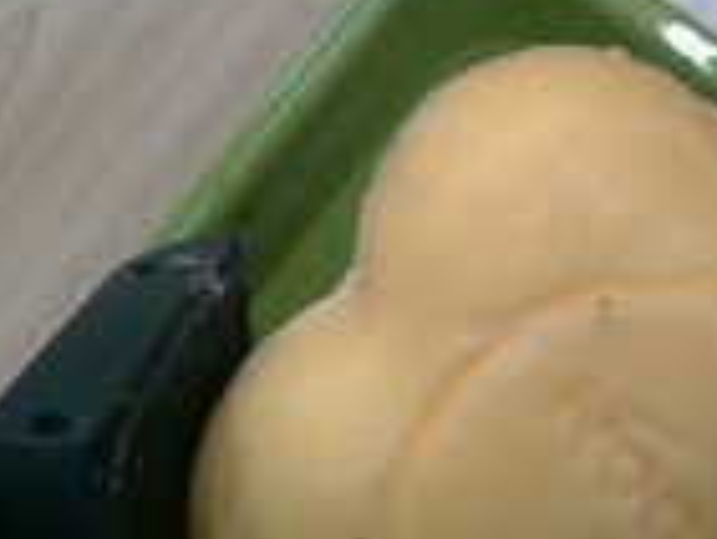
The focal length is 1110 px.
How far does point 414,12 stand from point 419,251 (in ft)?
0.290

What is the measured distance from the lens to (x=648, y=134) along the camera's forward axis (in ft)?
0.206

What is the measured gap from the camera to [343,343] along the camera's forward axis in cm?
7.0

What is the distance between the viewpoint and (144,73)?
0.193m

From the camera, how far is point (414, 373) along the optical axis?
0.215 ft

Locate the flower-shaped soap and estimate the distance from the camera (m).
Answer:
[628,470], 0.060 m

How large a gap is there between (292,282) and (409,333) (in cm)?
9.6

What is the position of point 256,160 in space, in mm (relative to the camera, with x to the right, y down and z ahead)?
(-13, -14, 145)

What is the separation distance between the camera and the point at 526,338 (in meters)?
0.062

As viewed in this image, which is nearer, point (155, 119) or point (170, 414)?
point (170, 414)

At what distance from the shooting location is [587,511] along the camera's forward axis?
61 millimetres

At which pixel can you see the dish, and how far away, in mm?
[429, 27], 151 mm

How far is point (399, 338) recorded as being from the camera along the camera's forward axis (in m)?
0.067

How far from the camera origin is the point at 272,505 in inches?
2.73

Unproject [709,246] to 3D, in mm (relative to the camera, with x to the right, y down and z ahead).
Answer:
(20, -1, 61)

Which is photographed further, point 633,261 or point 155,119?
point 155,119

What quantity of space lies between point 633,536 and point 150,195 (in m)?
0.140

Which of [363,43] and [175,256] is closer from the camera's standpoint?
[175,256]
